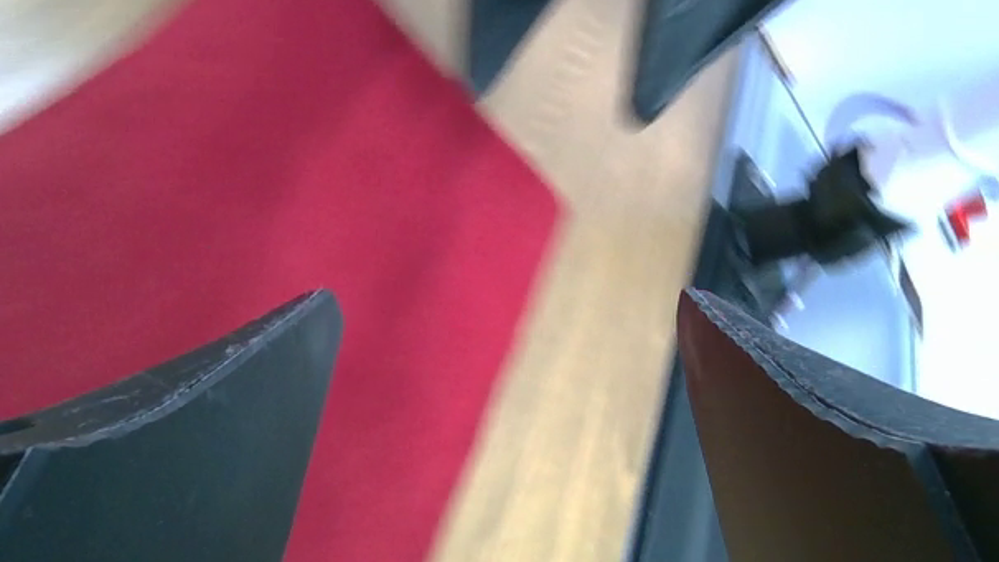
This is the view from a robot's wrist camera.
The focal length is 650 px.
**How far away does the red cloth at (x=216, y=192) sit from the point where this was shot (metres)? Just the number.**
0.255

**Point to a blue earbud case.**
blue earbud case not found

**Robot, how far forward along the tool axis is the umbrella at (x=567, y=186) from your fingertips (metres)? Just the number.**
no umbrella in this image

